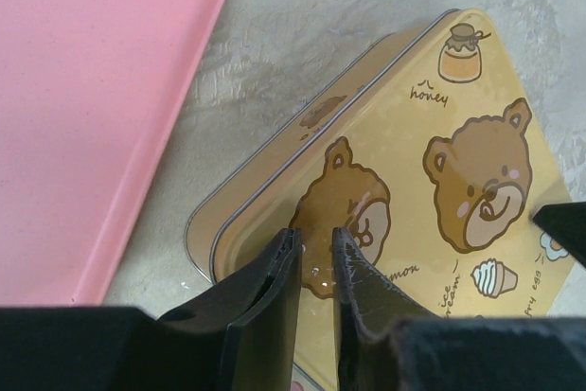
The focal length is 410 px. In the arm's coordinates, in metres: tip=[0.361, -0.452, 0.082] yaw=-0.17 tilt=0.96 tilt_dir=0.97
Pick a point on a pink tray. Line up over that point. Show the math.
Pink tray: pixel (72, 19)
Where the gripper would land: (250, 217)
Offset right in the image ≈ -0.078 m
Offset up in the image ≈ 0.083 m
Image right, in the arm's axes = (cos(yaw), sin(yaw)) = (cos(-0.17), sin(-0.17)) = (0.986, -0.169)
Image up, in the arm's axes = (-sin(yaw), cos(yaw)) = (0.169, 0.986)
Move = offset right * image right + offset up * image up = -0.078 * (0.986, -0.169) + 0.083 * (0.169, 0.986) = (-0.063, 0.095) m
New position = tip + move = (0.361, -0.452) + (-0.063, 0.095) = (0.298, -0.357) m
Distance to move = sqrt((-0.063)^2 + 0.095^2) = 0.114 m
Already lined up (within 0.02 m)? 0.114 >= 0.02, so no
